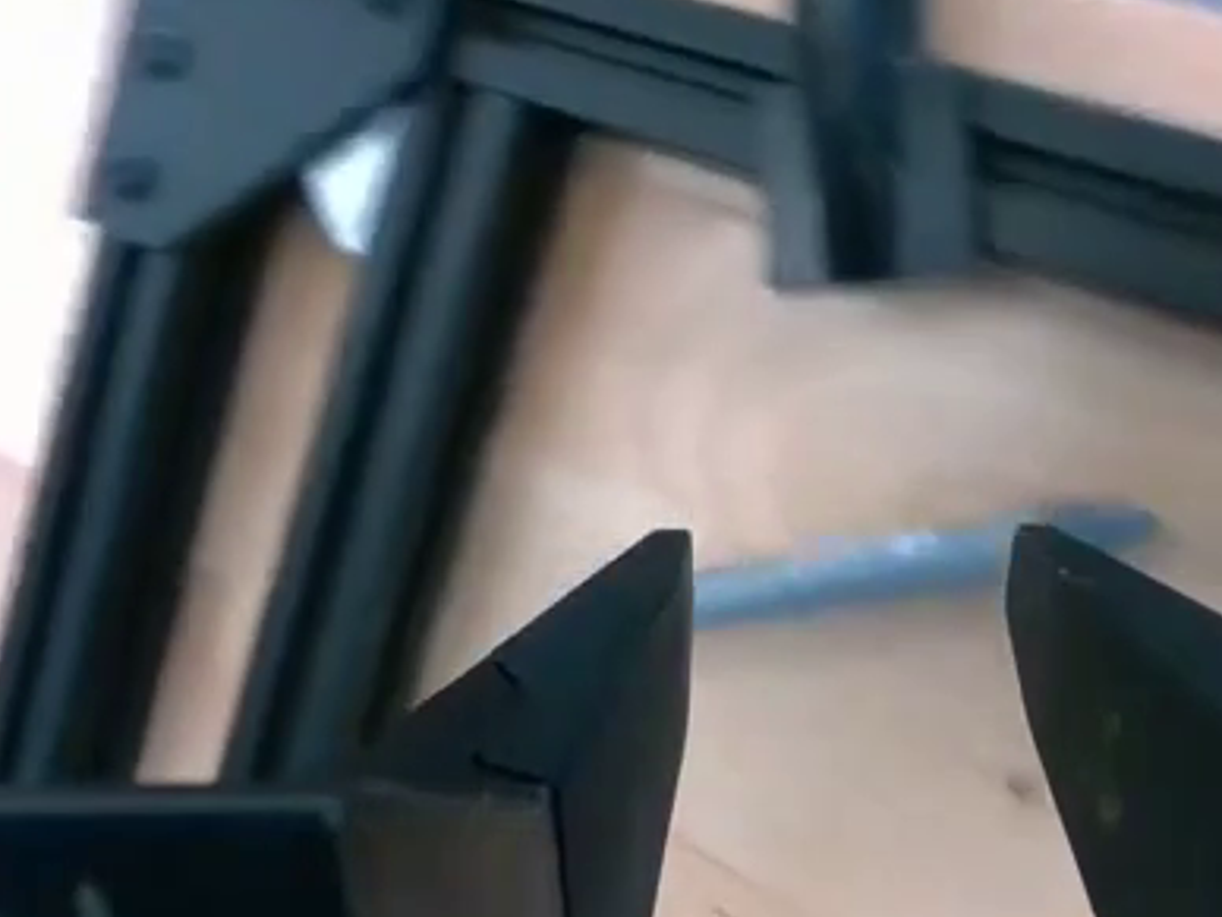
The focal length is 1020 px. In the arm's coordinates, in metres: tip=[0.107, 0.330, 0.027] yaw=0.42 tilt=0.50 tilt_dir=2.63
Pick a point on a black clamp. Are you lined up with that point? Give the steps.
Black clamp: pixel (864, 127)
Going straight down, the gripper lands at: (907, 551)
Error right in the picture: about 0.002 m
Error up in the picture: about 0.051 m
Picture right, in the arm's axes = (cos(yaw), sin(yaw)) = (cos(0.42), sin(0.42)) = (0.913, 0.408)
Picture up, in the arm's axes = (-sin(yaw), cos(yaw)) = (-0.408, 0.913)
Move = error right * picture right + error up * picture up = 0.002 * (0.913, 0.408) + 0.051 * (-0.408, 0.913) = (-0.019, 0.047) m
Target = tip + move = (0.107, 0.330) + (-0.019, 0.047) = (0.088, 0.377) m
Length of the move = sqrt((-0.019)^2 + 0.047^2) = 0.051 m
Lined up (within 0.02 m)? 0.051 >= 0.02, so no
